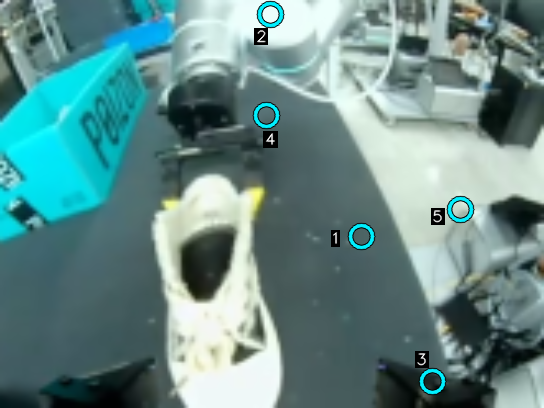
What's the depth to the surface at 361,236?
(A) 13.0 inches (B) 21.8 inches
A
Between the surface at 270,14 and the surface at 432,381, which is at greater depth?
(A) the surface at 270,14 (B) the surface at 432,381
A
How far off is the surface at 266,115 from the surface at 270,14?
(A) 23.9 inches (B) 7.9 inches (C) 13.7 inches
B
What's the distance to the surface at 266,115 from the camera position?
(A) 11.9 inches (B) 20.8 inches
B
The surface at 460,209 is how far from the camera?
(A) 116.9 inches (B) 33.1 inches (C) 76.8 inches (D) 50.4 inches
D
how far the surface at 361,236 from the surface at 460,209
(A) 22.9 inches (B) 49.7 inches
B
